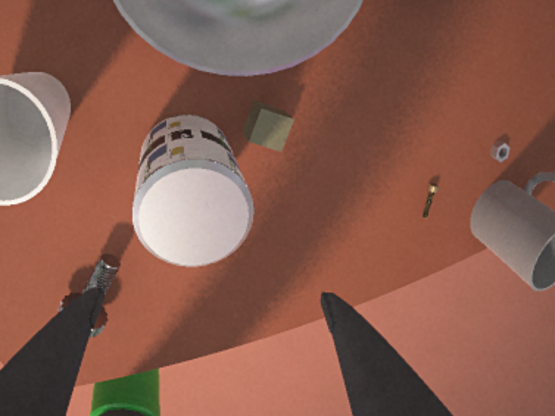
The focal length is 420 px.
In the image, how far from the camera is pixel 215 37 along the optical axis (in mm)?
283

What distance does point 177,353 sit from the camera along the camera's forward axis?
44.3cm

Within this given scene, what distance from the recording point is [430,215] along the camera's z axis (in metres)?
0.44

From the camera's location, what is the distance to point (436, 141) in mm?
398

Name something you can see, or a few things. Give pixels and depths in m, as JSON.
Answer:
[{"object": "cube", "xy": [267, 127], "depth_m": 0.320}, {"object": "bolt", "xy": [97, 278], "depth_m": 0.339}, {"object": "cup", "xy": [3, 135], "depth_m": 0.272}, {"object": "can", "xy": [190, 193], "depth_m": 0.240}]

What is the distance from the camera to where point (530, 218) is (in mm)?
380

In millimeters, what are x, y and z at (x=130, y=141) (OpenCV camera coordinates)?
(-119, -53, 325)

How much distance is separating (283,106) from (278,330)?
0.25m

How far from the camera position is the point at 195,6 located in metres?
0.28

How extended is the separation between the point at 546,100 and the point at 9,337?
0.66 meters

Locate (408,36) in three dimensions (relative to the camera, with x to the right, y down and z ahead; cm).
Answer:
(11.9, -14.8, 34.2)

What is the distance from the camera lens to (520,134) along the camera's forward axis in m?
0.42

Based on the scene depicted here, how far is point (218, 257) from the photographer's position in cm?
26.5
